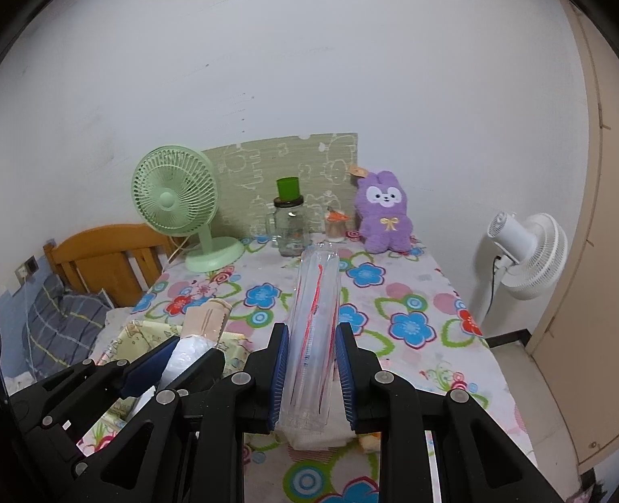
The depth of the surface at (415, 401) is 6.0 centimeters.
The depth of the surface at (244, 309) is 44.8 centimeters.
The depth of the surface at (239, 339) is 25.7 centimeters.
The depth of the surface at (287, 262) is 58.9 centimeters.
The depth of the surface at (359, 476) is 17.6 centimeters.
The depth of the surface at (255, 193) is 68.4 centimeters.
